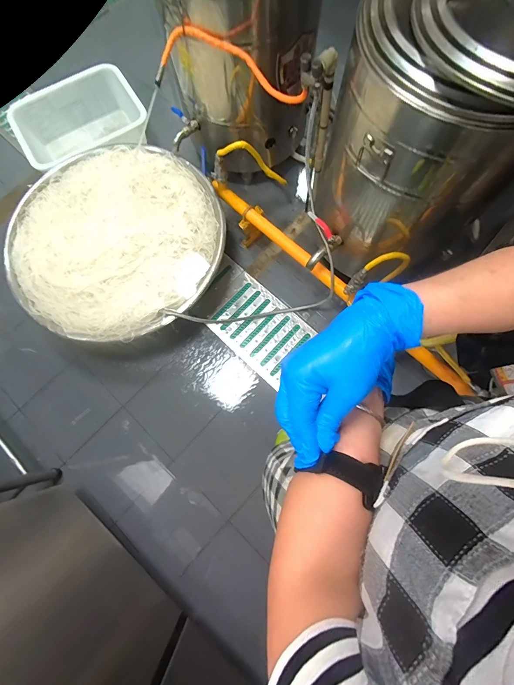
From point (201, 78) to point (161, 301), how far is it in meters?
0.786

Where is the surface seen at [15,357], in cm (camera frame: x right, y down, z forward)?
(-104.6, 6.7, 139.8)

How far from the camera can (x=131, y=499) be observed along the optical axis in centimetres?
130.8

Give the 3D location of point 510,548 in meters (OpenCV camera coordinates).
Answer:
(0.108, 0.088, 0.137)

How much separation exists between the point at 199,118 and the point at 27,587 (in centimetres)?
154.0

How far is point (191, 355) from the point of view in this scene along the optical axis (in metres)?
1.350

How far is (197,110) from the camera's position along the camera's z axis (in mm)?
1261

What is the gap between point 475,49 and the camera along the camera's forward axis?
0.567m

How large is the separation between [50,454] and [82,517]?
16.63 inches

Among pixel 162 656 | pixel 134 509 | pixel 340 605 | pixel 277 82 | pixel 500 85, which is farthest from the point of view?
pixel 134 509

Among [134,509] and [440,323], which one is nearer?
[440,323]

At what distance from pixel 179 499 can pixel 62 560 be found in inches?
17.80

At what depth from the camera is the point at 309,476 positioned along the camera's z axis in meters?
0.265

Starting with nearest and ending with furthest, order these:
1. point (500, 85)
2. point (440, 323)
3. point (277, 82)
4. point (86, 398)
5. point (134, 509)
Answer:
point (440, 323) < point (500, 85) < point (277, 82) < point (134, 509) < point (86, 398)

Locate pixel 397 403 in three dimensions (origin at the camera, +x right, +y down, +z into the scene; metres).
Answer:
(0.167, 0.073, 0.385)

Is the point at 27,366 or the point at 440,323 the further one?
the point at 27,366

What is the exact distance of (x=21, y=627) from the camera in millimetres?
577

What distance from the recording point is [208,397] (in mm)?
1314

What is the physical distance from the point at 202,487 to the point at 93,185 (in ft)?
4.165

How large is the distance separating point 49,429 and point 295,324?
43.15 inches

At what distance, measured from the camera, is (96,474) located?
1.320 metres

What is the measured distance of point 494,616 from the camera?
12.5 centimetres

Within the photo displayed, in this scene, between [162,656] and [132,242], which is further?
[132,242]
